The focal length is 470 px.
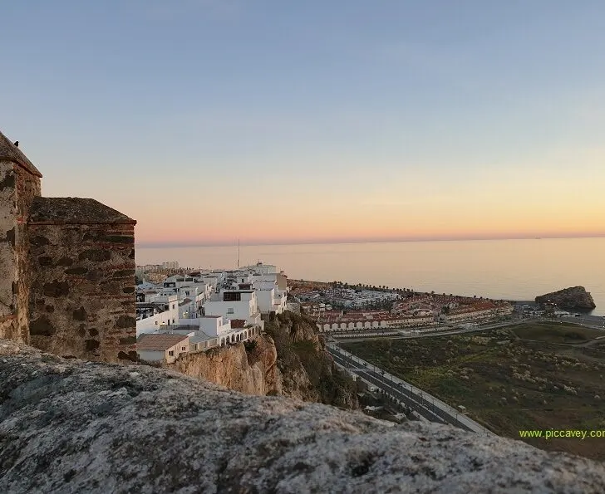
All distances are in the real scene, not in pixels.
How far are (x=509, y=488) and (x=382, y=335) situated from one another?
47908 millimetres

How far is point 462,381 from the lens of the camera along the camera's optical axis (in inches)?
1173

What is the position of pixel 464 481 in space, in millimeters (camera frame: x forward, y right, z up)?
(1110, 384, -553)

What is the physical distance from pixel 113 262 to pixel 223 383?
1555cm

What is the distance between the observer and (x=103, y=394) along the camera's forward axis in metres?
2.05

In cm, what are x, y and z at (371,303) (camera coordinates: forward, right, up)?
(7419, 1082, -891)

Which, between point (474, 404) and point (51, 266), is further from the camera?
point (474, 404)

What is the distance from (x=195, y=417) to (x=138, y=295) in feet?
102

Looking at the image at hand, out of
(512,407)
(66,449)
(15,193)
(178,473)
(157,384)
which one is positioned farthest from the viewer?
(512,407)

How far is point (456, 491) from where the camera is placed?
1075mm

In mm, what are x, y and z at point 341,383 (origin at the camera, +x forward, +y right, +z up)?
(26891, 2257, -7793)

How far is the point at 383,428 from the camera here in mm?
1568

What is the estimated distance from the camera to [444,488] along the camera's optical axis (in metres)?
1.10

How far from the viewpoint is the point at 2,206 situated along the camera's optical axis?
3.95 metres

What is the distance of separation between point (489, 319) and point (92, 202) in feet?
197

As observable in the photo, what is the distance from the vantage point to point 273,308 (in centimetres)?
3294

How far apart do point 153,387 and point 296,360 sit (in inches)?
988

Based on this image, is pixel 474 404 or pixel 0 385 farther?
pixel 474 404

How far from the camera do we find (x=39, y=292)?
14.2 feet

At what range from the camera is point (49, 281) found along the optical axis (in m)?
4.35

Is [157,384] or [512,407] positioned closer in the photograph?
[157,384]

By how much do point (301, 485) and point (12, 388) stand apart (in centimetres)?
186

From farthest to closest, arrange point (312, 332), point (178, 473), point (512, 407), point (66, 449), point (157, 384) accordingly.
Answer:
point (312, 332) → point (512, 407) → point (157, 384) → point (66, 449) → point (178, 473)
